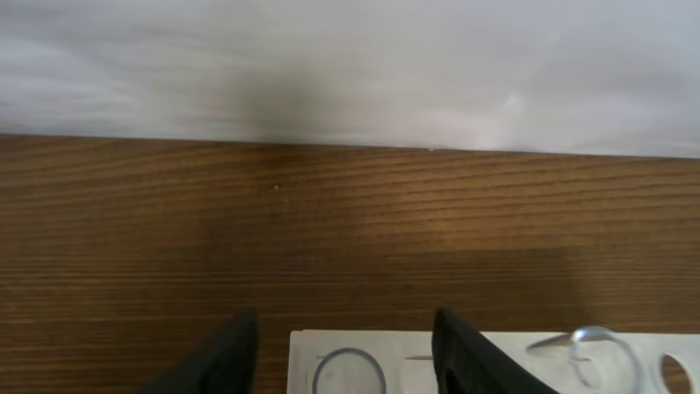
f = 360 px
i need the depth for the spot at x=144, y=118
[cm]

The spot at x=144, y=118 appears at a camera distance of 24.3 centimeters.

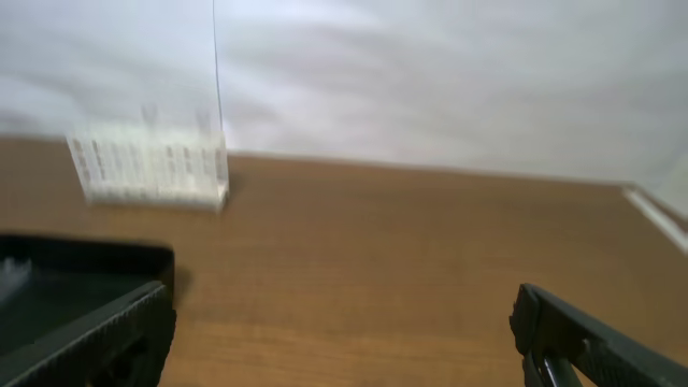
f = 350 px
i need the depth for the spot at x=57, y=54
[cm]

The spot at x=57, y=54 appears at a camera distance of 55.4 centimeters.

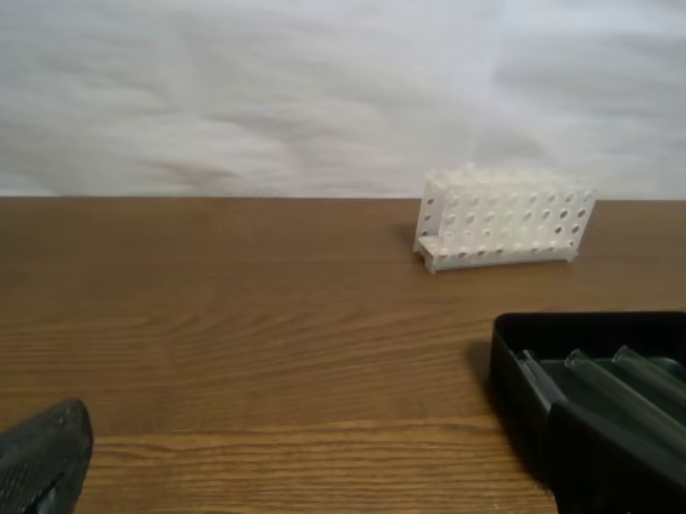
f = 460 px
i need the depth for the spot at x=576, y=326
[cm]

The spot at x=576, y=326 appears at a camera distance of 36.7 centimeters.

